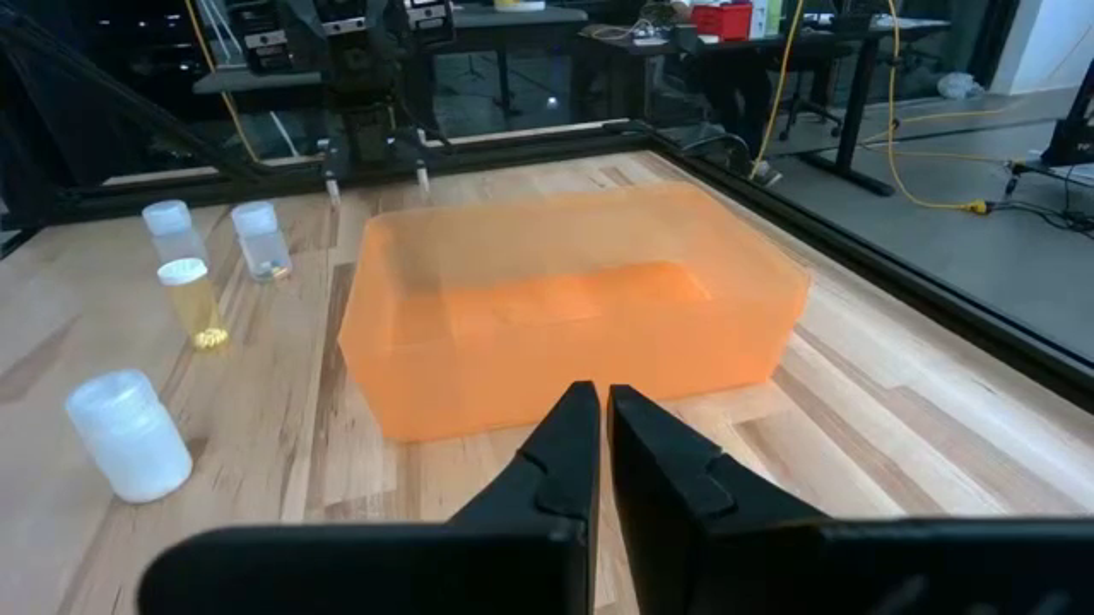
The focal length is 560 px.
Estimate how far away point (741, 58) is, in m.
2.807
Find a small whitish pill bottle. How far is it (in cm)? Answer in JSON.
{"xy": [120, 415], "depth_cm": 25.2}
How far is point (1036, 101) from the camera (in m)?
3.844
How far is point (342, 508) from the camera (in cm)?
26.8
